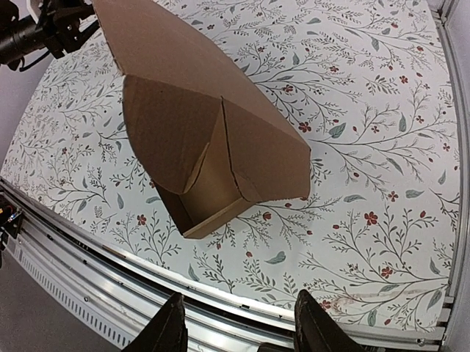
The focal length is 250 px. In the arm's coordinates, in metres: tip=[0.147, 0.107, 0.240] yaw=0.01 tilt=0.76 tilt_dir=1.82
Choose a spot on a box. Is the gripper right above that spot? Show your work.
Box: at (193, 99)
Where the gripper would land: (278, 266)
Offset right in the image ≈ -0.019 m
Offset up in the image ≈ 0.093 m
Image right, in the arm's axes = (cos(yaw), sin(yaw)) = (cos(0.01), sin(0.01)) = (1.000, 0.010)
Image up, in the arm's axes = (-sin(yaw), cos(yaw)) = (-0.010, 1.000)
Move = offset right * image right + offset up * image up = -0.019 * (1.000, 0.010) + 0.093 * (-0.010, 1.000) = (-0.020, 0.093) m
Goal = tip + move = (0.147, 0.107) + (-0.020, 0.093) = (0.127, 0.200) m
Length of the move = sqrt((-0.020)^2 + 0.093^2) = 0.095 m
Lined up (within 0.02 m)? 0.095 >= 0.02, so no
